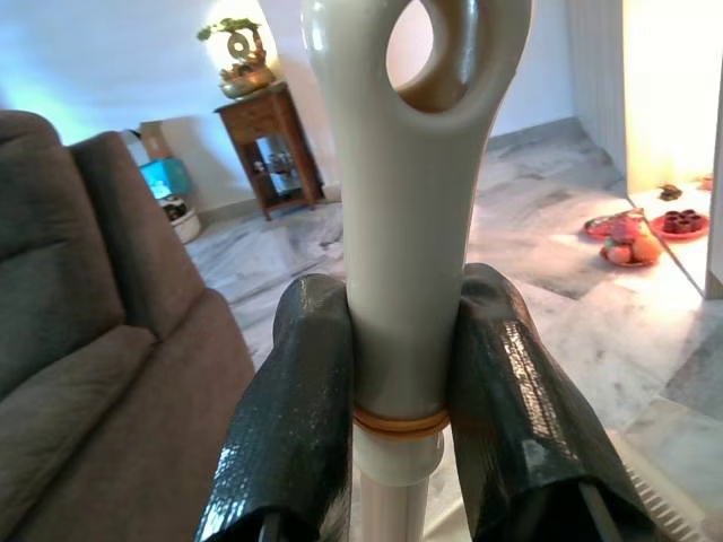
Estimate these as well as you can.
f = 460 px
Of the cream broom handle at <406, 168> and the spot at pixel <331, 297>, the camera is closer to the cream broom handle at <406, 168>.
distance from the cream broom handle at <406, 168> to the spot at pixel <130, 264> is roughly 0.905 metres
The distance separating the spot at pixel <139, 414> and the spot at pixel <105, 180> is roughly 0.427 metres.
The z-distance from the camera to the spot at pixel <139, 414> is 0.783 metres.
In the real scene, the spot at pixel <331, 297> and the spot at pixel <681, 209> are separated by 1.731 metres, point to point.
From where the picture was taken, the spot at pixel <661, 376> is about 1.019 metres away.
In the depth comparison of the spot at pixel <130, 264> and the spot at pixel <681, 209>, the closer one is the spot at pixel <130, 264>.
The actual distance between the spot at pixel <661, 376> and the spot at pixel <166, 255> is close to 1.091 metres.
